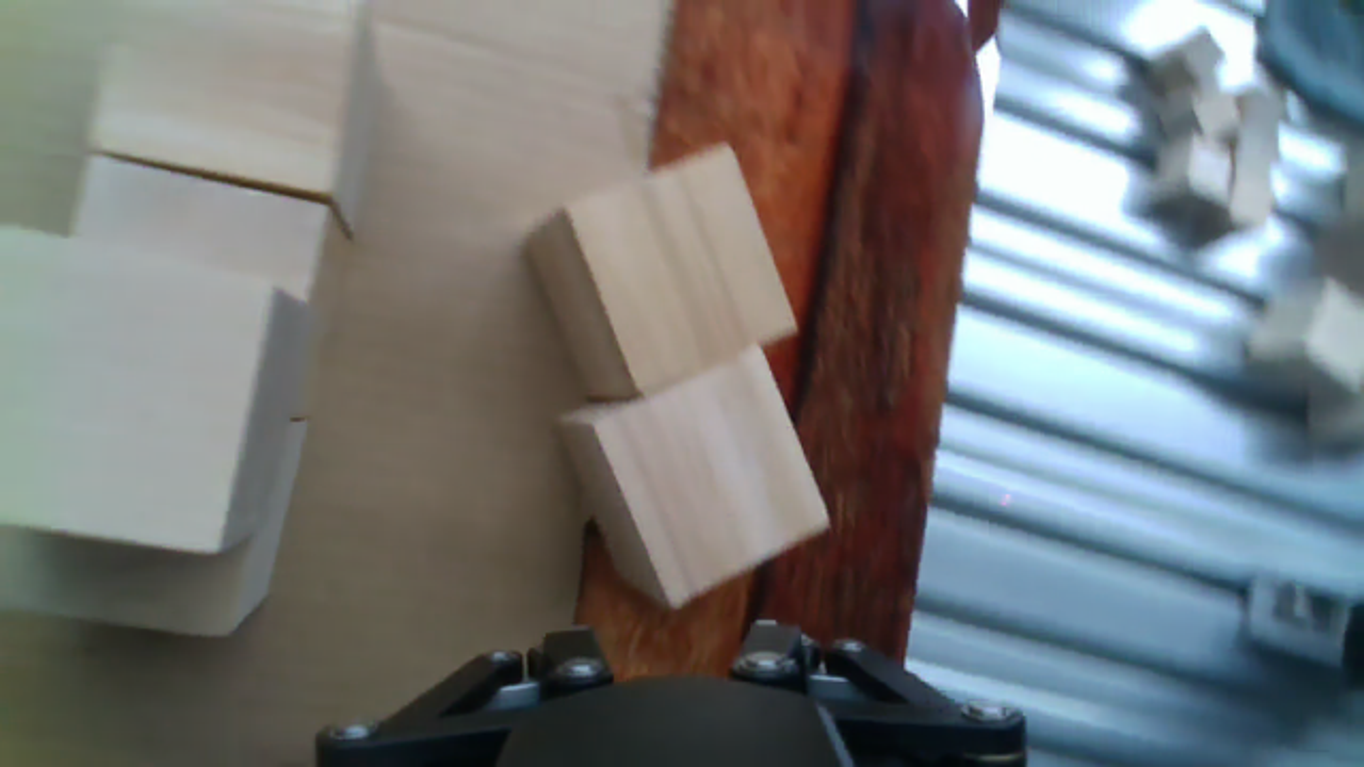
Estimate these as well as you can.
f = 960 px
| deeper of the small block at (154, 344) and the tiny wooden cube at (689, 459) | The tiny wooden cube. |
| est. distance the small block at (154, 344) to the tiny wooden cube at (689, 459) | 5.8 inches. |
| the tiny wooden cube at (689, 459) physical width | 2.9 inches. |
